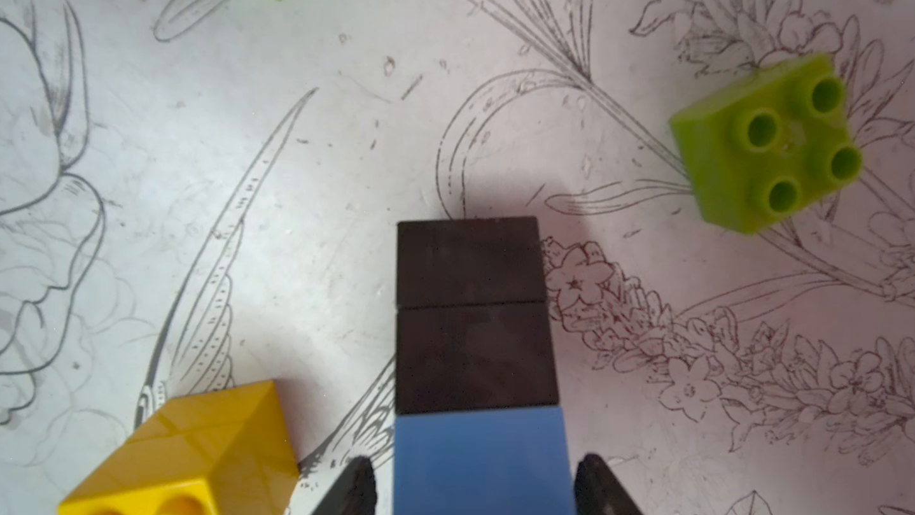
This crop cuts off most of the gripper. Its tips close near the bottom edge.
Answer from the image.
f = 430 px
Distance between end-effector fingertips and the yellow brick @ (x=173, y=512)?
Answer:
6.3 centimeters
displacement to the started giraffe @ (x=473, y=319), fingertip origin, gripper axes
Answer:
left: 0.1 centimeters; up: 3.4 centimeters; forward: 1.0 centimeters
